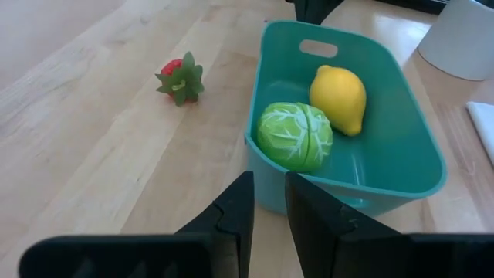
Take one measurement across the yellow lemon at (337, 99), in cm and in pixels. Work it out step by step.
Real size ≈ 4.6 cm
Endpoints: (309, 94), (365, 105)
Apparent size = √((365 − 309)² + (105 − 94)²) = 57 px
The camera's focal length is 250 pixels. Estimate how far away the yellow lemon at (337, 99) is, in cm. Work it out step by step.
Distance from the camera = focal length × real size ÷ apparent size = 250 × 4.6 ÷ 57 = 20.2 cm
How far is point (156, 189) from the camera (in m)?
0.162
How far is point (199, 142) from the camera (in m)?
0.192
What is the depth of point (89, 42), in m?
0.255
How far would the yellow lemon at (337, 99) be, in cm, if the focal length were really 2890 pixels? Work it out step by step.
Distance from the camera = focal length × real size ÷ apparent size = 2890 × 4.6 ÷ 57 = 233.2 cm
